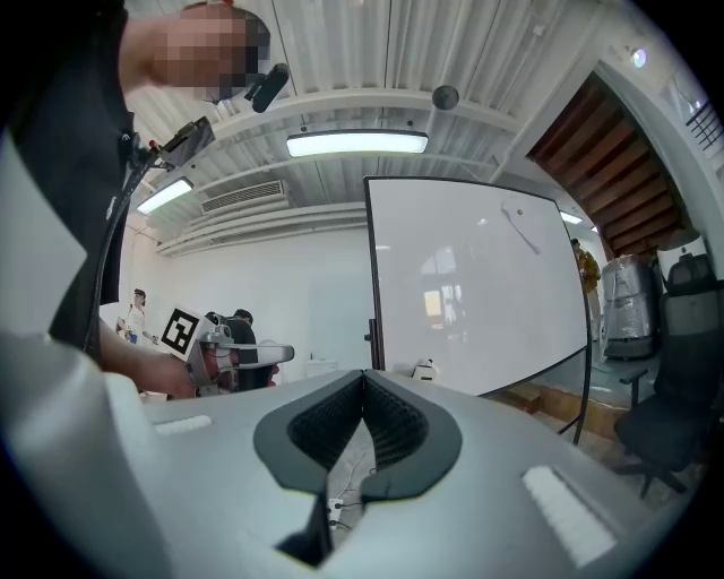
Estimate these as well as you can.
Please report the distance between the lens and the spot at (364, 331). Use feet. 7.5 feet
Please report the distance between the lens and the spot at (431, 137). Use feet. 4.5 feet
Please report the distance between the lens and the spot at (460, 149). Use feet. 4.8 feet
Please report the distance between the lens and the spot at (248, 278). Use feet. 7.9 feet
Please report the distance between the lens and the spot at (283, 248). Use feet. 8.3 feet
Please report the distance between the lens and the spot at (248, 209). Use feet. 6.5 feet
